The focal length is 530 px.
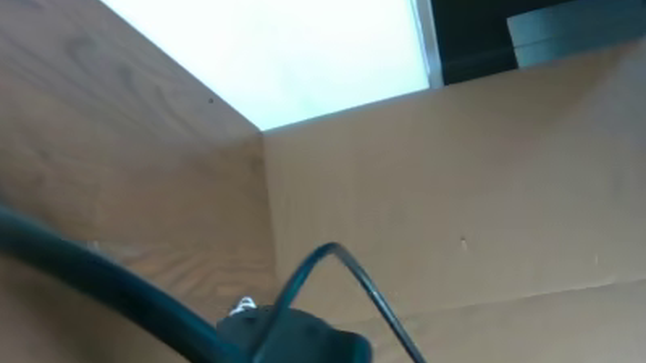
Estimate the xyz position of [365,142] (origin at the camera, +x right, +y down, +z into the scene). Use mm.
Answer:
(84, -74, 1048)

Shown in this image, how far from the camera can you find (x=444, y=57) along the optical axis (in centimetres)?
94.9

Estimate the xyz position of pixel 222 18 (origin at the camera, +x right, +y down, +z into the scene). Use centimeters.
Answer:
(-13.7, -22.0, 73.2)

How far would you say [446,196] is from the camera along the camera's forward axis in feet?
3.195

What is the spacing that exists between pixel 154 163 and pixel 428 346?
566 mm

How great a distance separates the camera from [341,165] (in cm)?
105.1

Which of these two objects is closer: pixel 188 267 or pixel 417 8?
pixel 188 267

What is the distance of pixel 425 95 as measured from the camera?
3.397ft

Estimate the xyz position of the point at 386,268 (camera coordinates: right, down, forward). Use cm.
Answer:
(11.9, 16.4, 97.4)

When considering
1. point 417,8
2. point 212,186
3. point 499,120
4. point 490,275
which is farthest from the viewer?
point 499,120

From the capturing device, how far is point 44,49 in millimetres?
534

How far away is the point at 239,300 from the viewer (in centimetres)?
85.6

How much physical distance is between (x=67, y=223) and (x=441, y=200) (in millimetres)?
662

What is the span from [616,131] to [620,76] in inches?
3.97

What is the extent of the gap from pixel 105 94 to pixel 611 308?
0.825 meters

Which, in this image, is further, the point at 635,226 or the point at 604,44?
the point at 604,44

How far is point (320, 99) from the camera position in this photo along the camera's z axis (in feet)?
3.368

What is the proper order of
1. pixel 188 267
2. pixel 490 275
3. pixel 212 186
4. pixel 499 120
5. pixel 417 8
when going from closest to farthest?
pixel 188 267
pixel 417 8
pixel 212 186
pixel 490 275
pixel 499 120

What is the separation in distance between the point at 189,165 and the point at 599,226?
2.239 ft

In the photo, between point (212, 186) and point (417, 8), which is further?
point (212, 186)

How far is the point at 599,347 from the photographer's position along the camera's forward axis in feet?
2.750

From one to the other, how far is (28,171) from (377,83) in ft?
2.153

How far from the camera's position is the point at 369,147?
1044 millimetres
